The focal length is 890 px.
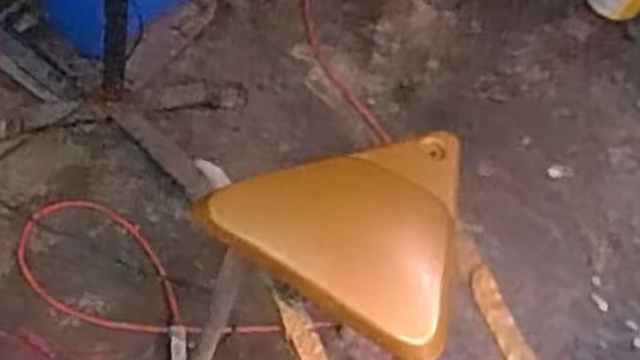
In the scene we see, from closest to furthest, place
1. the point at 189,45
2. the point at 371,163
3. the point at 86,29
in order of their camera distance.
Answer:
the point at 371,163 → the point at 86,29 → the point at 189,45

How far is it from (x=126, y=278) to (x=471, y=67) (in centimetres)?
74.9

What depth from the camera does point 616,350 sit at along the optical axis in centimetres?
150.2

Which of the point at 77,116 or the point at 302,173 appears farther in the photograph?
the point at 77,116

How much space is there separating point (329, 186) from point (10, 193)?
71.1 centimetres

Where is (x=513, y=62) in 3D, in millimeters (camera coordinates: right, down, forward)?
(338, -209, 1741)

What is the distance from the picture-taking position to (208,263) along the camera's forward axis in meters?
1.447

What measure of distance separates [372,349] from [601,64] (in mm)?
695

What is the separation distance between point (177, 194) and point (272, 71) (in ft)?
1.088

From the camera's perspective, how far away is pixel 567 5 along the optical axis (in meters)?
1.775

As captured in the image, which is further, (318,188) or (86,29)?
(86,29)

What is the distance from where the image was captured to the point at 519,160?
1636 mm

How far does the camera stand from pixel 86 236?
1431 millimetres

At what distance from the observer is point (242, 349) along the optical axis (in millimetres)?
1386

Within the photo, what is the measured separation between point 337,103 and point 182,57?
0.297 meters

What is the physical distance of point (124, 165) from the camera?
1.453 meters

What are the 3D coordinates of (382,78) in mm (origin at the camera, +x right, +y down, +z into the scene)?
(108, -186, 1734)

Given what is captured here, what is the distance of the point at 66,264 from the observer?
1.426 metres

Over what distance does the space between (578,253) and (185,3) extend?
0.816 meters

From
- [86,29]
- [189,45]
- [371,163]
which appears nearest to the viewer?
[371,163]

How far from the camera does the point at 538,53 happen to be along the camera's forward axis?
1747mm

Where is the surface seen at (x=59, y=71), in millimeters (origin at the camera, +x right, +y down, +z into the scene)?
(-425, -182, 1425)

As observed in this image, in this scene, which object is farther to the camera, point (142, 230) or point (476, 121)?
point (476, 121)
